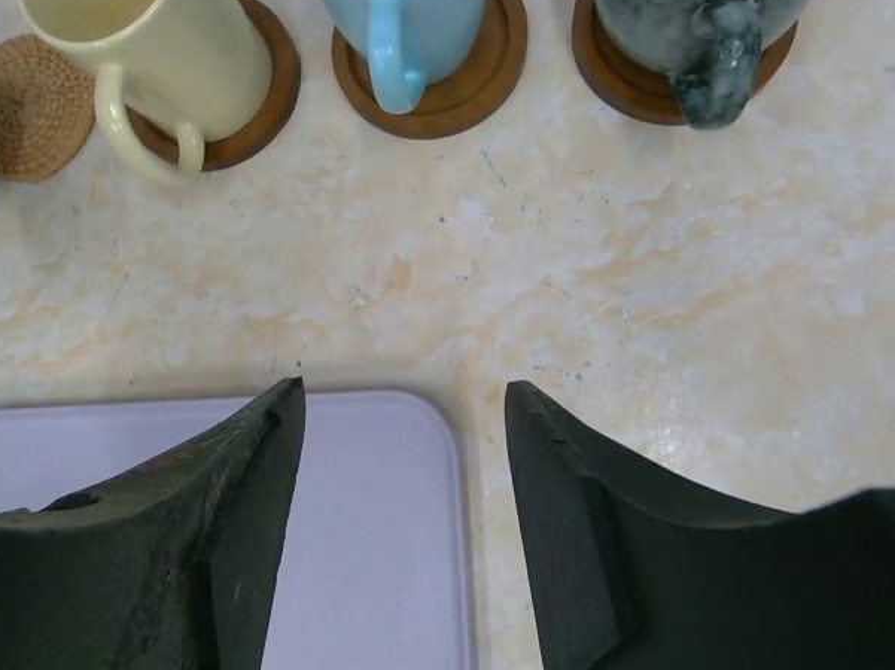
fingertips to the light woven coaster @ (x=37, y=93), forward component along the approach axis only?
The fingertips would draw even with the light woven coaster after a forward move of 26.0 cm.
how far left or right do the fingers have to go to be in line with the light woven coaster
In the left-right direction, the light woven coaster is displaced from the claw by 23.5 cm to the left.
